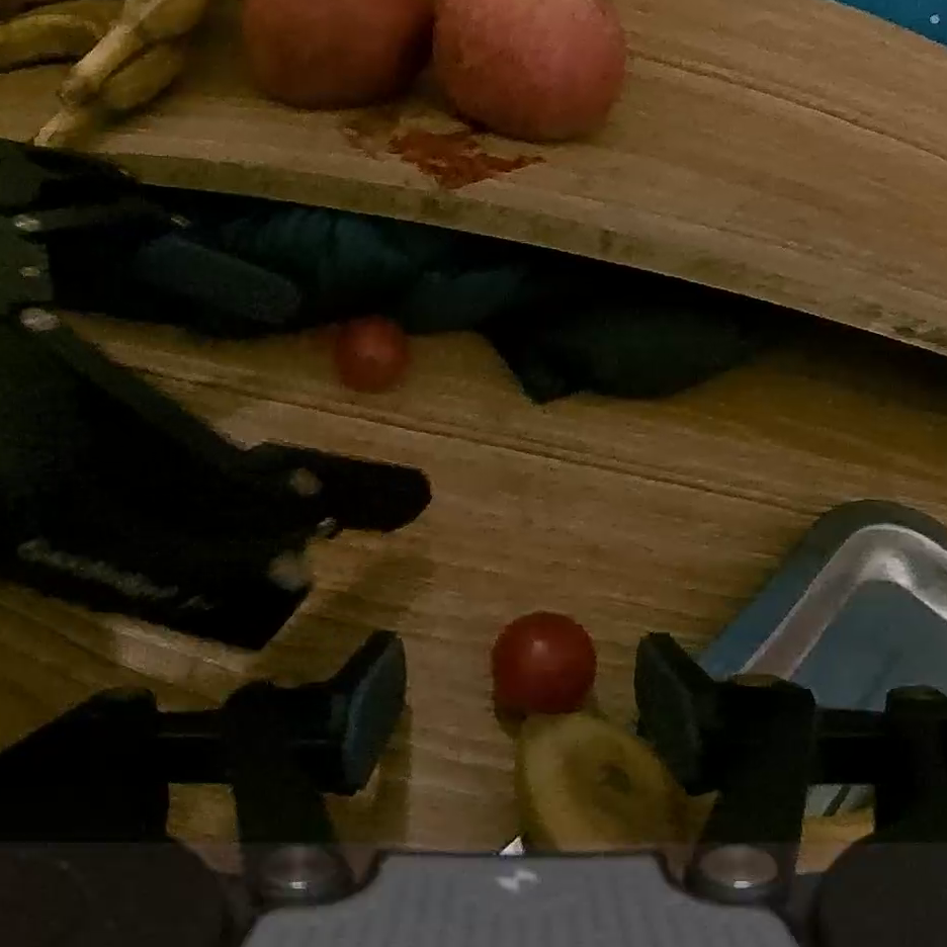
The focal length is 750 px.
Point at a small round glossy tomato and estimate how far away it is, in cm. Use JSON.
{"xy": [544, 663], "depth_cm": 16.1}
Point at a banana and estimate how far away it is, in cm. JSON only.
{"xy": [598, 779], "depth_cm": 12.7}
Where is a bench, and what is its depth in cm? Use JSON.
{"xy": [613, 496], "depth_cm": 22.4}
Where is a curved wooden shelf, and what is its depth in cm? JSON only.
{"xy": [815, 192], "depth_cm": 24.2}
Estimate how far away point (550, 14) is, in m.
0.20
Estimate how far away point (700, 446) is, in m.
0.24
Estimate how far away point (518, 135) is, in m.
0.23
